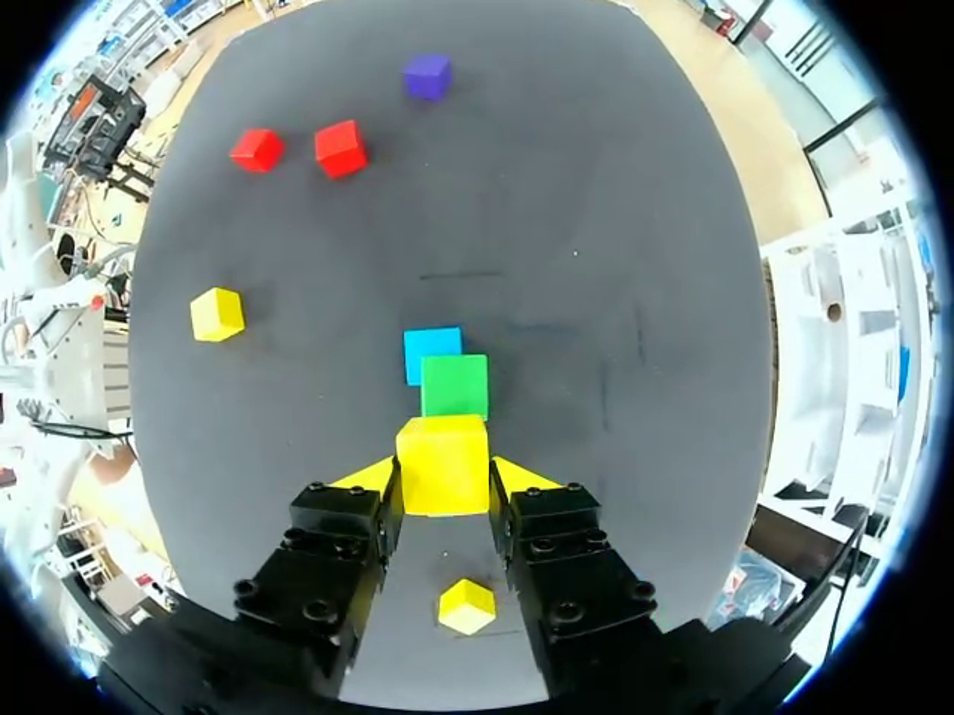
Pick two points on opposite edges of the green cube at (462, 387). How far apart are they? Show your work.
Actual size ≈ 2.9 cm
Edge pixels: (422, 387), (488, 387)
Size in pixels = 488 − 422 = 66 px
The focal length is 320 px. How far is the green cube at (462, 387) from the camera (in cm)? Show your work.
Depth = focal length × actual size / size in pixels = 320 × 2.9 / 66 = 14.1 cm
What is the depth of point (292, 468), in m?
0.197
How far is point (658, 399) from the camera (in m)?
0.193
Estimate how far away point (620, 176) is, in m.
0.198
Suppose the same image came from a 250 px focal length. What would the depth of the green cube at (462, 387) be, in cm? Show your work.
Depth = focal length × actual size / size in pixels = 250 × 2.9 / 66 = 11.0 cm
